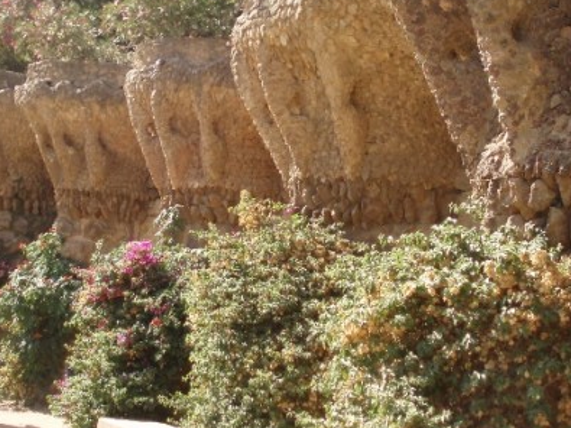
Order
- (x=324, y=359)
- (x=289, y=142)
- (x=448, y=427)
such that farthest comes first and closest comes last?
(x=289, y=142)
(x=324, y=359)
(x=448, y=427)

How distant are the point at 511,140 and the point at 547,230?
49 cm

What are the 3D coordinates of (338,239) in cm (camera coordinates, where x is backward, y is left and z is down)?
(-784, -38, 18)

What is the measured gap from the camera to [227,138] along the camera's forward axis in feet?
34.5

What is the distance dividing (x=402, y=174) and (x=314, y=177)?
89 centimetres

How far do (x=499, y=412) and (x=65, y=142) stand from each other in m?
9.40

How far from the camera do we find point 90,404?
31.5ft

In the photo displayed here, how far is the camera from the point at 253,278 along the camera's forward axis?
7.55m

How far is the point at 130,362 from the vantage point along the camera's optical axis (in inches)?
375

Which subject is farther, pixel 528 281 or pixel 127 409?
pixel 127 409

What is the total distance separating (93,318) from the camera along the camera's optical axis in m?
10.1

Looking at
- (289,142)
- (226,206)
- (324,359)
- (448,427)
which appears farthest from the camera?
(226,206)

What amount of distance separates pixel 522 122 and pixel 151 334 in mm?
4988

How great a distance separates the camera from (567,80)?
5195 millimetres

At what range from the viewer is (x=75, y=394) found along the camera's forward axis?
9791 millimetres

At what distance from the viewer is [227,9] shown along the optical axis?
38.2 feet

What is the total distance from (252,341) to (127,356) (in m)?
2.46

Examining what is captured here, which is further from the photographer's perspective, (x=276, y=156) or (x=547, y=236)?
(x=276, y=156)

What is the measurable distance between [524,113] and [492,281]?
88 cm

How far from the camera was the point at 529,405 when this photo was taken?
4.80 meters

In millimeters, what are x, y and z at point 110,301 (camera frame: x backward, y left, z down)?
(-10000, 1597, 798)

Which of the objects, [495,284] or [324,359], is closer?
[495,284]

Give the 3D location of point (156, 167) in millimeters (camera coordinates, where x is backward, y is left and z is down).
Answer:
(-11591, 1363, -498)
